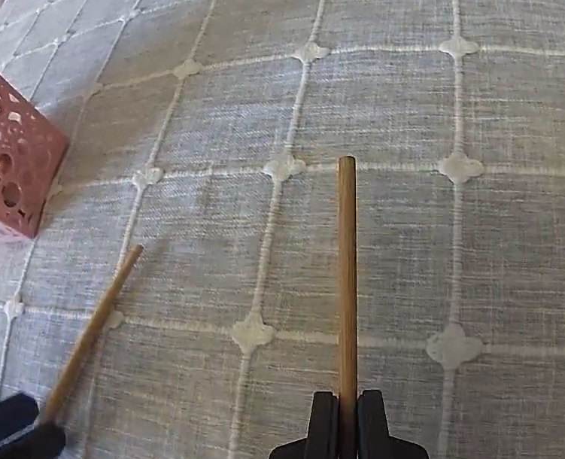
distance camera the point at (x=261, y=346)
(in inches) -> Maybe 6.5 in.
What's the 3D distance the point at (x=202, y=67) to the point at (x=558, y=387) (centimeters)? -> ~22.8 cm
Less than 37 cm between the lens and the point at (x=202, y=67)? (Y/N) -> Y
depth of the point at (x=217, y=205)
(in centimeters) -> Around 19.9 cm.
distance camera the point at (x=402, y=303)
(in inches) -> Its depth is about 6.1 in.
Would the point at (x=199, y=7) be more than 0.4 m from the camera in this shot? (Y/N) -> N
